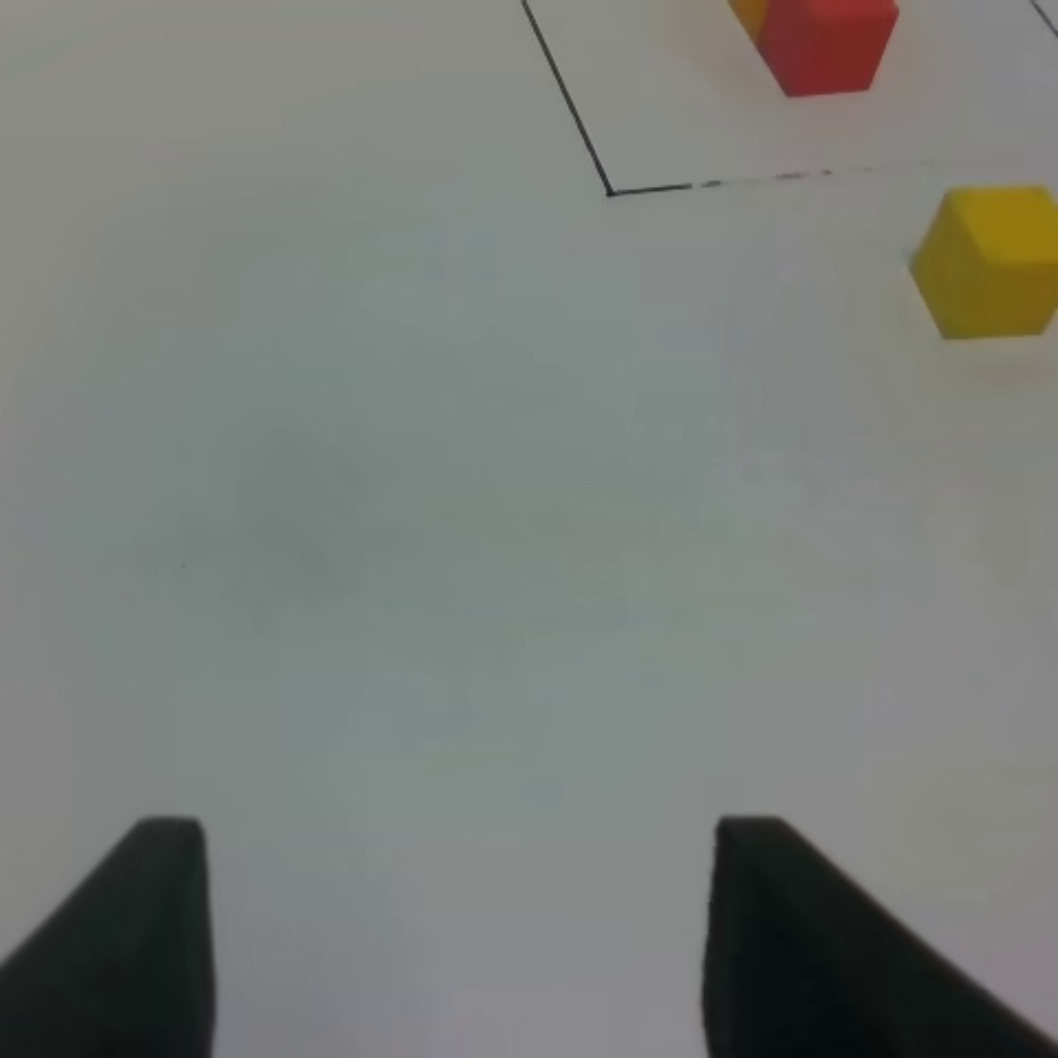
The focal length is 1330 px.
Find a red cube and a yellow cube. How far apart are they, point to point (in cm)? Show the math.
Red cube: at (823, 45), depth ≈ 57.8 cm
Yellow cube: at (999, 263), depth ≈ 47.4 cm
Offset across the image ≈ 11.9 cm
Depth offset = 57.8 - 47.4 = 10.4 cm
Straight-line distance = √(offset across the image² + depth offset²) = √(11.9² + 10.4²) = 15.8 cm
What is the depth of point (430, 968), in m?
0.340
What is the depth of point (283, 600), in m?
0.406
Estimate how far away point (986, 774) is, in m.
0.388
